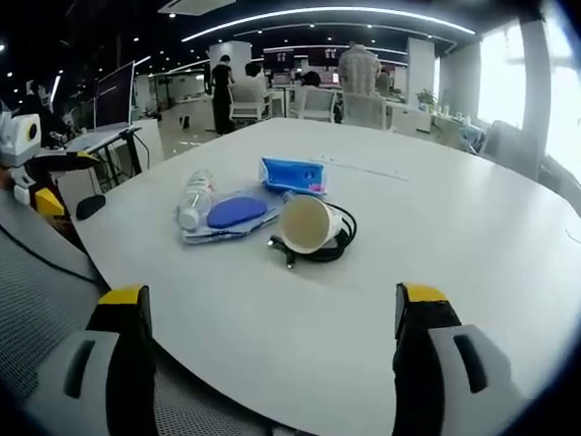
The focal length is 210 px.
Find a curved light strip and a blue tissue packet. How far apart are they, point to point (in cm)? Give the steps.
Curved light strip: at (403, 53), depth ≈ 380.5 cm
Blue tissue packet: at (303, 178), depth ≈ 44.4 cm
Gap across the image ≈ 500.3 cm
Depth gap = 380.5 − 44.4 = 336.1 cm
Total distance = √(gap across the image² + depth gap²) = √(500.3² + 336.1²) = 602.7 cm
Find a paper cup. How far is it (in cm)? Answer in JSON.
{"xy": [310, 223], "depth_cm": 25.6}
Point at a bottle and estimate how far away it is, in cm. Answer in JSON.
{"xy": [198, 200], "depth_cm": 34.8}
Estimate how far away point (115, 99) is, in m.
0.589
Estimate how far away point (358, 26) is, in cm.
369.3
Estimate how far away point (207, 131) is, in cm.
425.8
